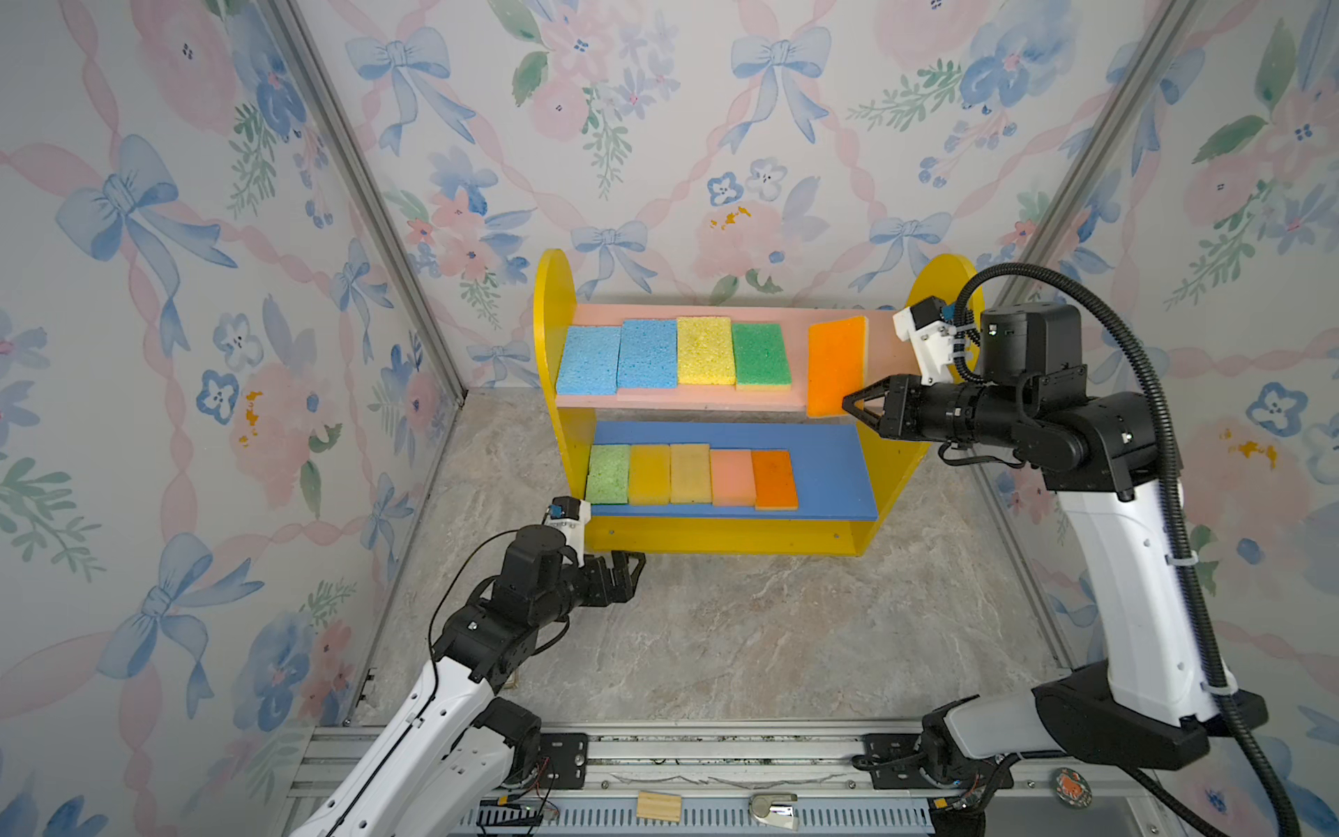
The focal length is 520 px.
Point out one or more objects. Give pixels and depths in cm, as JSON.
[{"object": "pale yellow sponge", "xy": [690, 463], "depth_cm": 89.8}, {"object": "pink salmon sponge", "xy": [734, 477], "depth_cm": 87.0}]
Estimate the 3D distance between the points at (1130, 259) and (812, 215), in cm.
49.1
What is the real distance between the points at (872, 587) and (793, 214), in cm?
68.6
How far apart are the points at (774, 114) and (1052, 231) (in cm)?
54.2
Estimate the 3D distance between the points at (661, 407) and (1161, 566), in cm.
48.2
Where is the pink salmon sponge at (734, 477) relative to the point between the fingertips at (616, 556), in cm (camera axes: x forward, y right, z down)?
9.2, 18.5, -11.3
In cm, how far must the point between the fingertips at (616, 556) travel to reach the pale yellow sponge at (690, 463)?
21.3
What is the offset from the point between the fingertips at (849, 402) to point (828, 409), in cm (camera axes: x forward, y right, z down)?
0.5, -2.3, 0.8
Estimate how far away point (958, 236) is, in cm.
97.3
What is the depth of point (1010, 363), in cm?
44.0
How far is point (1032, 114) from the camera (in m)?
0.818
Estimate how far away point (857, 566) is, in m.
0.956
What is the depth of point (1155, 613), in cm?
38.0
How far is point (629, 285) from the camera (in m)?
1.054
